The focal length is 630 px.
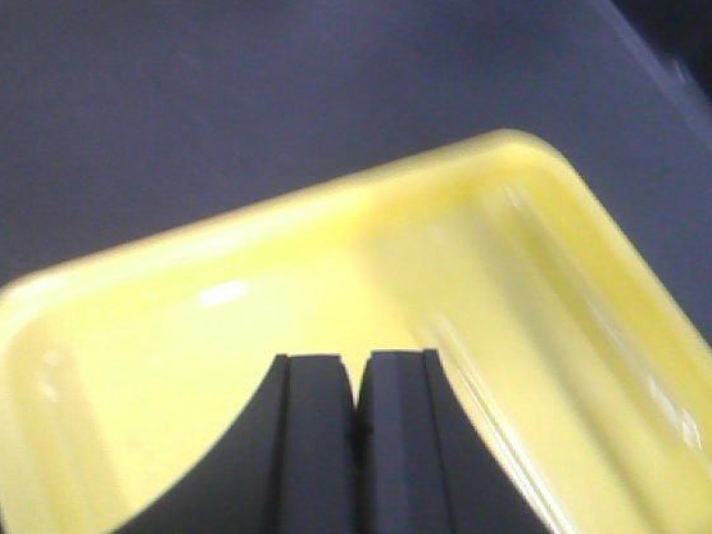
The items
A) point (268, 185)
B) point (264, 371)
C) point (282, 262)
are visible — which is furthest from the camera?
point (268, 185)

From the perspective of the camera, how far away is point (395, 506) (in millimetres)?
77

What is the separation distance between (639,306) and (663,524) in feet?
0.367

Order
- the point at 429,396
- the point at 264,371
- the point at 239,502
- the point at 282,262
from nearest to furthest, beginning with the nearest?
the point at 239,502 → the point at 429,396 → the point at 264,371 → the point at 282,262

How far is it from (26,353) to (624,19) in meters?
0.519

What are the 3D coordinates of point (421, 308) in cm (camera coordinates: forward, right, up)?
(34.4, 3.6, -2.3)

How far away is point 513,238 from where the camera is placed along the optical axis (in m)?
0.386

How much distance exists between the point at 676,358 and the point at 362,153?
20.9 cm

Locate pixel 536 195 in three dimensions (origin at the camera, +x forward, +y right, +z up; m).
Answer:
(0.387, 0.111, 0.044)

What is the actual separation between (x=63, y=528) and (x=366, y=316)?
0.537 ft

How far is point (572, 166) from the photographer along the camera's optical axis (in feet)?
1.417

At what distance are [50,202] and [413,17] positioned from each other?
0.931 feet

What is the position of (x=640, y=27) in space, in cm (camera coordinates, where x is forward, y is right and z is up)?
(54.0, 24.4, 20.6)

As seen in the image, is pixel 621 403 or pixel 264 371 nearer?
pixel 264 371

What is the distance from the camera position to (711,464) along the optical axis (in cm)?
34.1

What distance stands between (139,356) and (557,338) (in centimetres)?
22.6

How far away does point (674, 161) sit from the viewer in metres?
0.468

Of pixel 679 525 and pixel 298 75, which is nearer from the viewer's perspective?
pixel 679 525

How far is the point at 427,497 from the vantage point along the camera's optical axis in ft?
0.255

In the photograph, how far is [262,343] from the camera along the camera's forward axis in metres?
0.306

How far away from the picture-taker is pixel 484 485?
80 millimetres

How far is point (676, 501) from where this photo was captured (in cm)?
33.2

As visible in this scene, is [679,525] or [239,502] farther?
[679,525]
